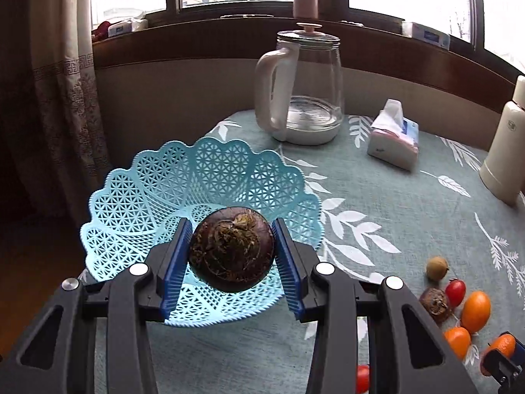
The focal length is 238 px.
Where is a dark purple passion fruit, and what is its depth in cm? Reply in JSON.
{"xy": [231, 248], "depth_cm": 9.6}
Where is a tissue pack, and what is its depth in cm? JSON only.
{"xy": [392, 137], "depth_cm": 32.5}
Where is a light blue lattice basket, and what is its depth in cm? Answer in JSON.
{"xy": [140, 206], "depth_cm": 25.2}
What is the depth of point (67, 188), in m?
0.919
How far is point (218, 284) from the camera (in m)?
0.096
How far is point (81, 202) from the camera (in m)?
0.984
